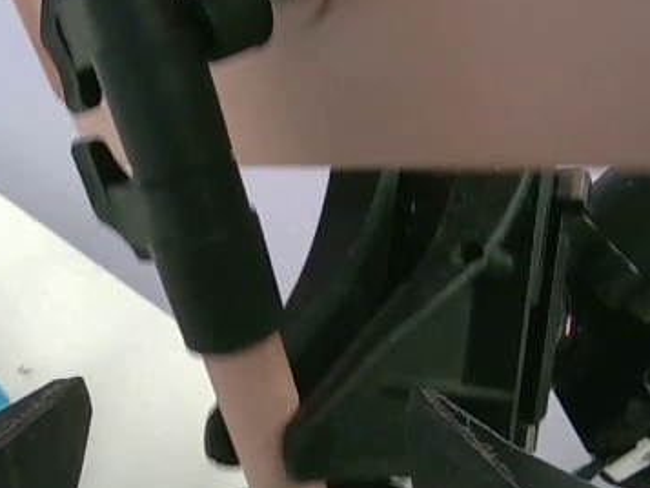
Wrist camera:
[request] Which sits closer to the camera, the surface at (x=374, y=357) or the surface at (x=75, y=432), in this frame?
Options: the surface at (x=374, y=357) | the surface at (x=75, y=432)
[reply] the surface at (x=75, y=432)
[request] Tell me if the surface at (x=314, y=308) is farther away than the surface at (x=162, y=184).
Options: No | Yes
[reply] Yes
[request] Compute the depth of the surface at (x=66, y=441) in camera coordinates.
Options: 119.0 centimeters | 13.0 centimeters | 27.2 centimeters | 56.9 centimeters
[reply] 13.0 centimeters
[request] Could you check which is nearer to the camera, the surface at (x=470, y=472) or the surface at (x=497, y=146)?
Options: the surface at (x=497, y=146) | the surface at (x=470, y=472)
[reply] the surface at (x=470, y=472)
